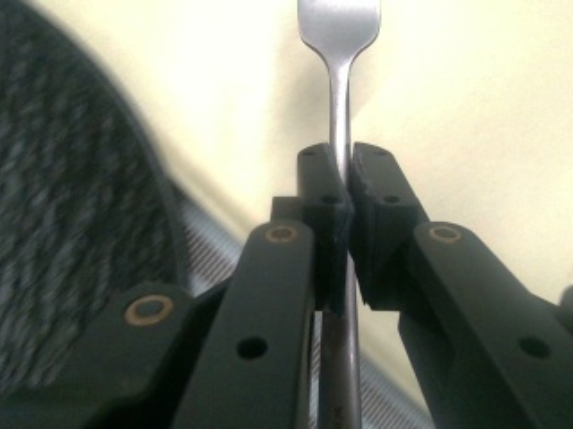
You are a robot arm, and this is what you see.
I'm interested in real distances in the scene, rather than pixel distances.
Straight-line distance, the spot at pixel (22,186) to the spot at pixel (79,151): two centimetres.
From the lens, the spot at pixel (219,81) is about fourteen centimetres away.
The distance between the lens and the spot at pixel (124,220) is twelve centimetres.
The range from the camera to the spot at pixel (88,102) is twelve centimetres.
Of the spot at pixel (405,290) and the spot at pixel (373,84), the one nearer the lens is the spot at pixel (405,290).
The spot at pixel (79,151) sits twelve centimetres from the camera.
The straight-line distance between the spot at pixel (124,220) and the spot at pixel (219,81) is six centimetres.
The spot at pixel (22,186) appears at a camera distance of twelve centimetres.
